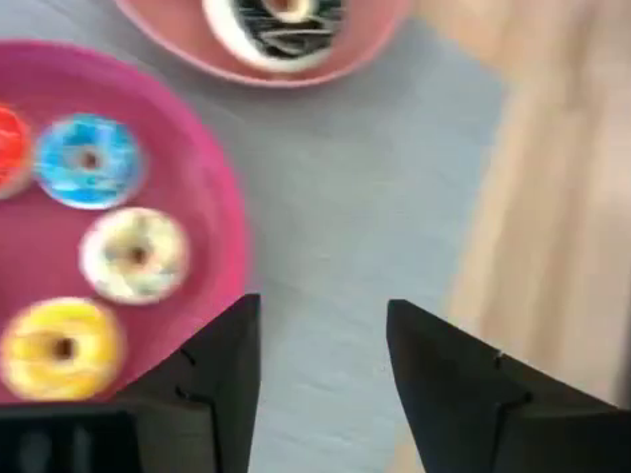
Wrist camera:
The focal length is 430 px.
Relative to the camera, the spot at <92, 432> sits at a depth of 3 centimeters.
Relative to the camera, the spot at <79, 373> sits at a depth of 19 centimeters.
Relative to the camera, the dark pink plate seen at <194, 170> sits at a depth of 24 centimeters.
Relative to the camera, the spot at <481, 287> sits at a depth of 32 centimeters.
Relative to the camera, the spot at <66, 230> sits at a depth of 22 centimeters.
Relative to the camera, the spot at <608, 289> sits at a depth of 38 centimeters.
